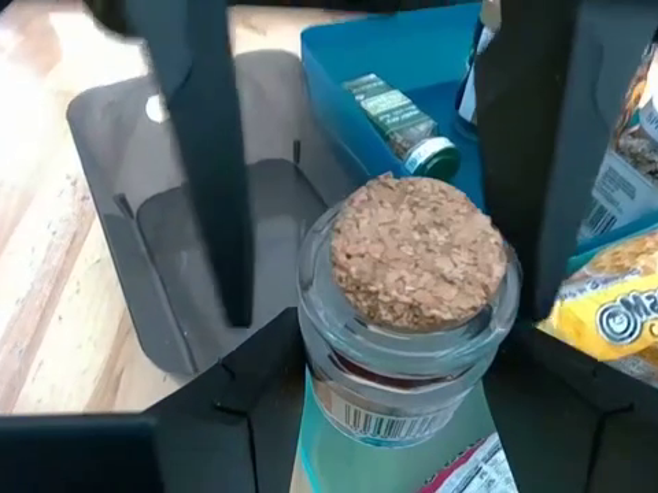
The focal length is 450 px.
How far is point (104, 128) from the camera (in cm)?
25.3
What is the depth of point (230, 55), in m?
0.065
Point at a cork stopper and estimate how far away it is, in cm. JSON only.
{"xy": [417, 245], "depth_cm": 6.8}
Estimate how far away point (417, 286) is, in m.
0.063
